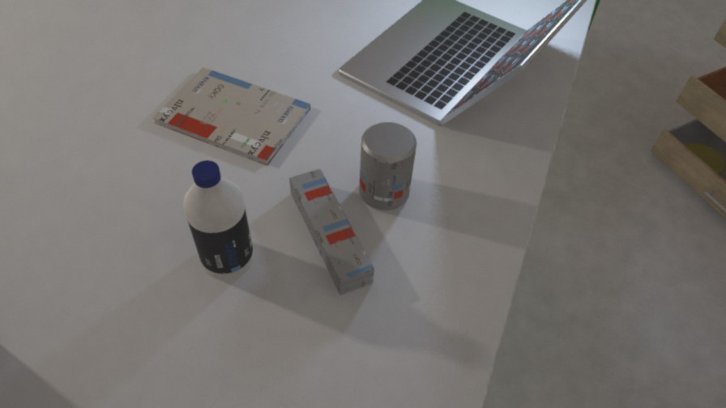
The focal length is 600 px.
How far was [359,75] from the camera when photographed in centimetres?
102.9

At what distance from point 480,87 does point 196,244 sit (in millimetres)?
480

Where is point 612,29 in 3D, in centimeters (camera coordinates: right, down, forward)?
(109.2, -76.5, 263.5)

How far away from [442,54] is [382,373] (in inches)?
23.75

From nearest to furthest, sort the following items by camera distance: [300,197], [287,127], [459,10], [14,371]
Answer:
[14,371]
[300,197]
[287,127]
[459,10]

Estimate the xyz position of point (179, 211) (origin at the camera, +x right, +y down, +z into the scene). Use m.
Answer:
(-0.259, 0.011, 0.849)

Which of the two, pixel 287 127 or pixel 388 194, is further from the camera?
pixel 287 127

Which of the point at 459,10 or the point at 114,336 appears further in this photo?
the point at 459,10

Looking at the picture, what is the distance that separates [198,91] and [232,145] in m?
0.140

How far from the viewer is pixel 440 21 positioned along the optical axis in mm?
1135

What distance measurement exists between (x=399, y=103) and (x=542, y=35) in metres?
0.246

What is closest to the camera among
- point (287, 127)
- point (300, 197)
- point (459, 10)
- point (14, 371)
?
point (14, 371)

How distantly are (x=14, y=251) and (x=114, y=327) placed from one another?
0.192 m

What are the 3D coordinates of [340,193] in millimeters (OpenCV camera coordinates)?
(-33, -15, 879)

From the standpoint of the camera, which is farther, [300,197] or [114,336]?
[300,197]

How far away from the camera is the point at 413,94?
100.3cm

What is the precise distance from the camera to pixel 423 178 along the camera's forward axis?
90.4 centimetres

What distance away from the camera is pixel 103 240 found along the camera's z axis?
81.4cm

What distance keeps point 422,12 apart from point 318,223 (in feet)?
1.819

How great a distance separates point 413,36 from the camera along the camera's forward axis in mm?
1102

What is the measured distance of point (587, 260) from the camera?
1867mm

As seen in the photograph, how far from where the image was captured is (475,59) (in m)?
1.066

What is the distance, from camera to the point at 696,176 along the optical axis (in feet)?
6.624
